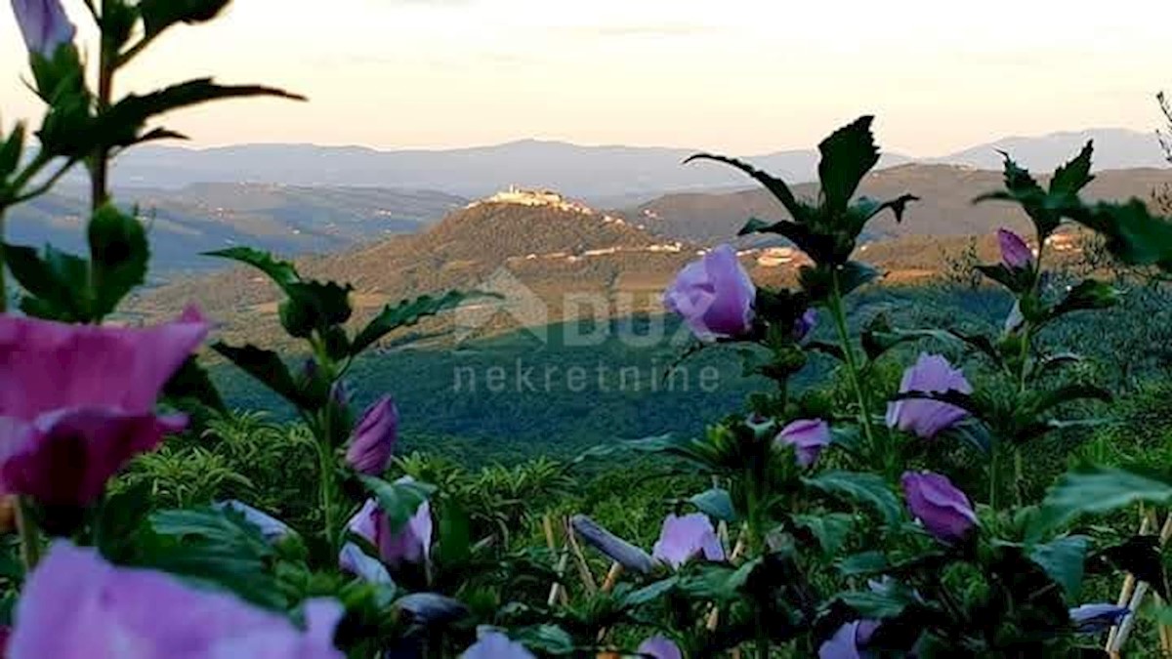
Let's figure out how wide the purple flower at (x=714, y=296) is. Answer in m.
0.06
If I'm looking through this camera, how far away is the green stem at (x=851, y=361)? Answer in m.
1.56
